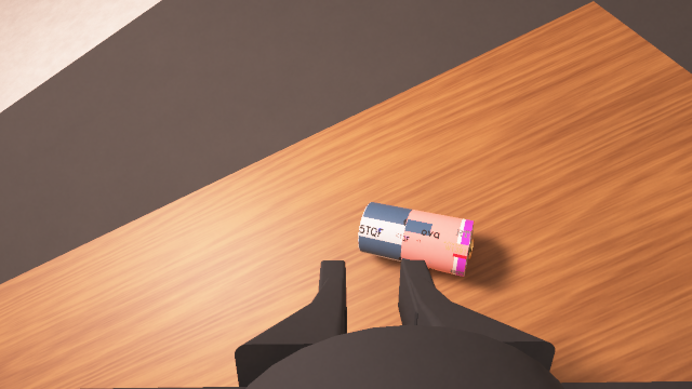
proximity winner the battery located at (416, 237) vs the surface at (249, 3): battery located at (416, 237)
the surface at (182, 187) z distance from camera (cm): 25
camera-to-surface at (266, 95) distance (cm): 27
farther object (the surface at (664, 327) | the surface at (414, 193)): surface at (414, 193)
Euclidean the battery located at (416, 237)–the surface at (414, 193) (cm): 4
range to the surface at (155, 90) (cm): 30
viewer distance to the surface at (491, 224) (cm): 18
